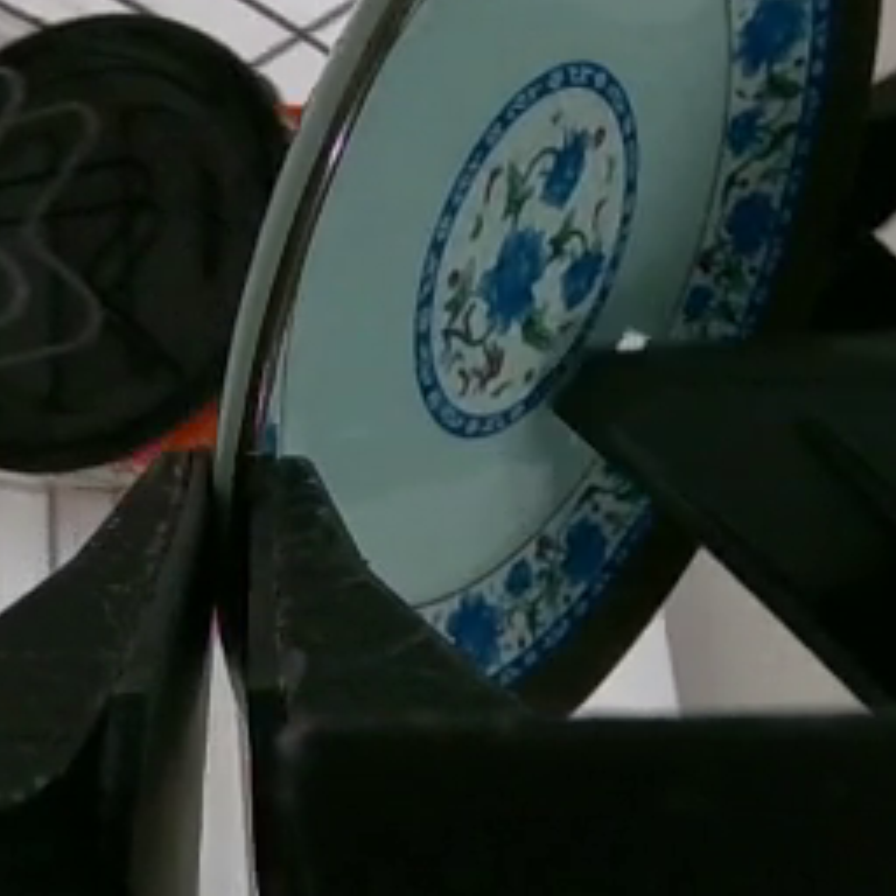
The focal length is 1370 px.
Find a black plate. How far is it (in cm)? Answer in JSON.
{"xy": [113, 145], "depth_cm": 42.9}
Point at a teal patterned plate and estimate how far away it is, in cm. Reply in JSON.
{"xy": [589, 110], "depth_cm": 18.5}
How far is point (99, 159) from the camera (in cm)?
42.9
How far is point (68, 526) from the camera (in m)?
0.49
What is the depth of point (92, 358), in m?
0.41
